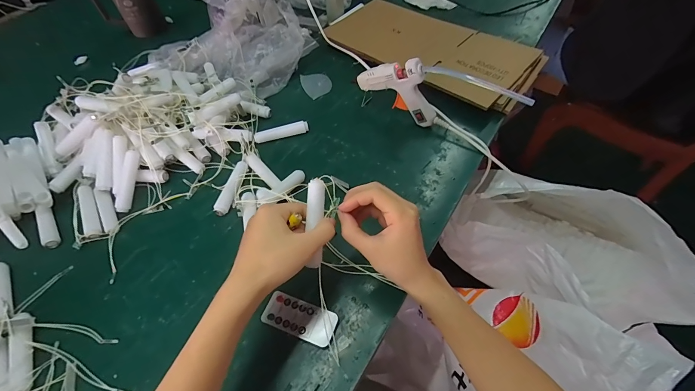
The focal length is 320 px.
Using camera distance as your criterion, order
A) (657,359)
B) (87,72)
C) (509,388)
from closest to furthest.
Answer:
(509,388), (657,359), (87,72)

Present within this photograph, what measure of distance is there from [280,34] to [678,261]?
762 millimetres

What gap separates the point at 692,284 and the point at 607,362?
0.198m

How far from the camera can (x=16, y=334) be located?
361 mm

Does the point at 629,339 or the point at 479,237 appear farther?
the point at 479,237

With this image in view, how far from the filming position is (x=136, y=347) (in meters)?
0.365

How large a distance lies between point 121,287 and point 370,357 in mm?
322

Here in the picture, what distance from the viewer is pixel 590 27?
1078 millimetres

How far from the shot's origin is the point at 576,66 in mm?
1194

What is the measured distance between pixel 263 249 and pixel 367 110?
1.242ft

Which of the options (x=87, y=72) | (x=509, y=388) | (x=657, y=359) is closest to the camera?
(x=509, y=388)

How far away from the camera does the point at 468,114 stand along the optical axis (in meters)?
0.558

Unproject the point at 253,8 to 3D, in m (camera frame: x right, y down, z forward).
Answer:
(-0.175, -0.347, 0.598)

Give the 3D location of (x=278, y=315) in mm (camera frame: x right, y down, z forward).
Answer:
(-80, 137, 369)

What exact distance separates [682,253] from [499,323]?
287 millimetres

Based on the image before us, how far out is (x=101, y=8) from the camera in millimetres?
745

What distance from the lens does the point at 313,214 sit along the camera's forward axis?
329mm

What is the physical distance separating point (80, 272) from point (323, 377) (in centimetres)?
35.0

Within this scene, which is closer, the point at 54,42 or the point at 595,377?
the point at 595,377

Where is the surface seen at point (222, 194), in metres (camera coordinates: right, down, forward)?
(-0.180, -0.002, 0.463)

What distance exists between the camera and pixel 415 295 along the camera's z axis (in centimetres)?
32.1

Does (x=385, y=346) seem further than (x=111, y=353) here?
Yes

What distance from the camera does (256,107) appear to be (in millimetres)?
568
